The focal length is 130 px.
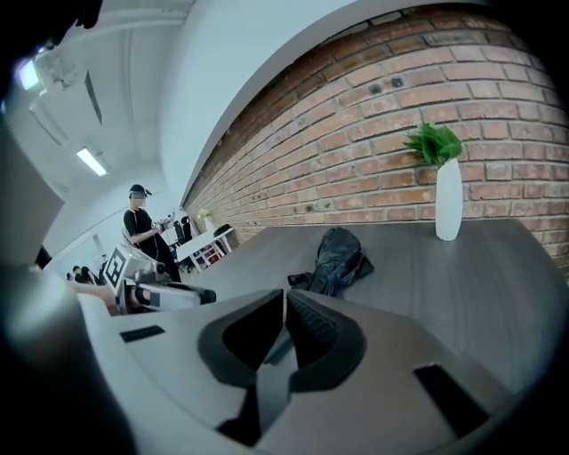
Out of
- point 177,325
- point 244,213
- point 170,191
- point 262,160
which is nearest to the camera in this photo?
point 177,325

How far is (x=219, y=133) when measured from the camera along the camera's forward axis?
2.268 feet

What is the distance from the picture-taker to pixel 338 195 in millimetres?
510

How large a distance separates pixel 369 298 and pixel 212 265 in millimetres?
710

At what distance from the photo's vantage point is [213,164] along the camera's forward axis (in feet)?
3.46

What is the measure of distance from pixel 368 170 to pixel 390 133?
0.14 m

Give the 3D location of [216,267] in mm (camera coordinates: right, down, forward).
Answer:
(-338, 220, 608)

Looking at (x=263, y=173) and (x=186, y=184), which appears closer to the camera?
(x=263, y=173)

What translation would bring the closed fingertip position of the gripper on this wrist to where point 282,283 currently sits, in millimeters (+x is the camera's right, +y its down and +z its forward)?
(1, 118, 255)

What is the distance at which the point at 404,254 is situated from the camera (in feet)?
0.89

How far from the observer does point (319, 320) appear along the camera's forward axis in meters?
0.07

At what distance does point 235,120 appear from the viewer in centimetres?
66.7

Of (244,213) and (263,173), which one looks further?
(244,213)

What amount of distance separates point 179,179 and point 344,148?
2151 millimetres

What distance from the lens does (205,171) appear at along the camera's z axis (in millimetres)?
1218

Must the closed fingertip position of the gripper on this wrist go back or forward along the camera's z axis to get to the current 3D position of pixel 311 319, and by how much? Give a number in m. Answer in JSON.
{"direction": "back", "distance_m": 0.035}

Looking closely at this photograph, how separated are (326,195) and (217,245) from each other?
1.22m

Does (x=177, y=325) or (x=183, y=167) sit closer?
(x=177, y=325)

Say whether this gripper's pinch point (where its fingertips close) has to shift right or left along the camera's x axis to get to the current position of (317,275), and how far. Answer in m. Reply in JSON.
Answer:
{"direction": "right", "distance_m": 0.074}

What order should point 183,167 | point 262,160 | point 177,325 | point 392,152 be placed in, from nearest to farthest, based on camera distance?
point 177,325 < point 392,152 < point 262,160 < point 183,167

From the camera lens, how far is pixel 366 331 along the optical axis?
4.6 centimetres

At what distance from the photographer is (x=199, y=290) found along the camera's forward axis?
0.547 feet

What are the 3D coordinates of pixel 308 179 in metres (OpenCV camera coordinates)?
(0.104, -0.193, 0.569)

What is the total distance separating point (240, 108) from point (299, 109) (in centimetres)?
31.5

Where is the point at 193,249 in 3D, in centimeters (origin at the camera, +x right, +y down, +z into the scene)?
(-88.3, 24.7, 114.4)

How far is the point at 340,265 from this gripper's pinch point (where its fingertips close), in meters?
0.20

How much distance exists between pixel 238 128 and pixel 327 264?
0.85 meters
